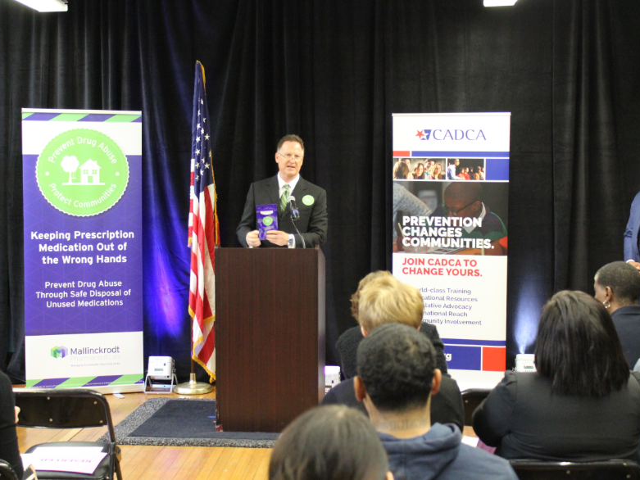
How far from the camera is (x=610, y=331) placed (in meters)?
1.65

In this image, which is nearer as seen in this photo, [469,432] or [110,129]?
[469,432]

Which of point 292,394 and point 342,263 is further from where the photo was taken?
point 342,263

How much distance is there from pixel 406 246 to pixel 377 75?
1.47 m

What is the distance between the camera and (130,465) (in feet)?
10.4

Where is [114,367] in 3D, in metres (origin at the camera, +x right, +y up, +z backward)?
(-1.64, -1.02, -4.61)

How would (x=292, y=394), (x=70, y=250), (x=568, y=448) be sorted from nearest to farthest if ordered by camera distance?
(x=568, y=448), (x=292, y=394), (x=70, y=250)

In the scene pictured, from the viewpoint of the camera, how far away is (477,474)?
3.76ft

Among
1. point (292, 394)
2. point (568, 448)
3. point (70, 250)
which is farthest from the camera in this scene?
point (70, 250)

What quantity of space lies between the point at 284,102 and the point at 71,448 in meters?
3.44

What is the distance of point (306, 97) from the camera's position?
16.4ft

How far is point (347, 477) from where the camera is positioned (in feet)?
2.53

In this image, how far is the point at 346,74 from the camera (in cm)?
498

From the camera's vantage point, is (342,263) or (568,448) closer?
(568,448)

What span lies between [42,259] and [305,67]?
264cm

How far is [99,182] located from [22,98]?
132 cm

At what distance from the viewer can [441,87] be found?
4905 millimetres

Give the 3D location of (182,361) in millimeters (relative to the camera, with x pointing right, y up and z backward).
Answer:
(-1203, -1063, -5059)

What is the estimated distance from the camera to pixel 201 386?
15.6 feet

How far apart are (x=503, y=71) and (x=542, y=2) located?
0.63 meters

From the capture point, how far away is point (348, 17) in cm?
496

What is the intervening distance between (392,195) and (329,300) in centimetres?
104

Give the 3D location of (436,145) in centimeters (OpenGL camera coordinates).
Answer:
(92, 75, -458)
